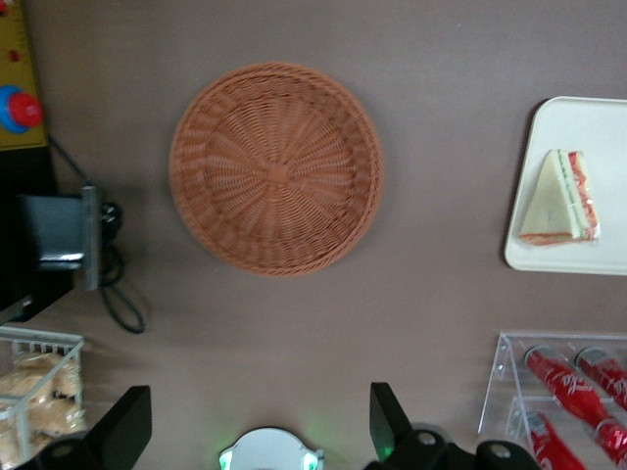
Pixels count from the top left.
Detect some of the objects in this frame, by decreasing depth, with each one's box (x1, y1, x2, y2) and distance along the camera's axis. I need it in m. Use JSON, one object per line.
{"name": "clear plastic bin", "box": [478, 333, 627, 470], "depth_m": 0.697}
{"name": "red soda bottle", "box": [575, 347, 627, 410], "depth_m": 0.649}
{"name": "packaged bread", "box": [28, 399, 86, 436], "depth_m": 0.620}
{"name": "packaged bread", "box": [14, 352, 81, 397], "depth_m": 0.616}
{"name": "red soda bottle", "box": [527, 412, 586, 470], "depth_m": 0.593}
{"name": "packaged bread", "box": [0, 370, 53, 404], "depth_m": 0.586}
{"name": "red soda bottle", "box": [524, 346, 611, 429], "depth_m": 0.565}
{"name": "round wicker basket", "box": [169, 63, 383, 276], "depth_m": 0.564}
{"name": "white rectangular tray", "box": [505, 97, 627, 275], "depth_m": 0.555}
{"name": "wrapped sandwich", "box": [519, 150, 601, 246], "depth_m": 0.532}

